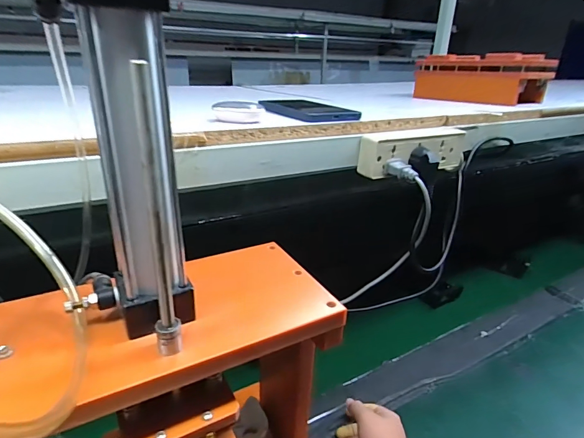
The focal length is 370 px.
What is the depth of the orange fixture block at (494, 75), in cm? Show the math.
Opposite edges: (415, 69), (554, 78)
Actual size: about 29.3 cm
Size in pixels = sqrt((554 - 415)^2 + (78 - 69)^2) = 139 px
Depth = focal length * actual size / size in pixels = 370 * 29.3 / 139 = 78.0 cm
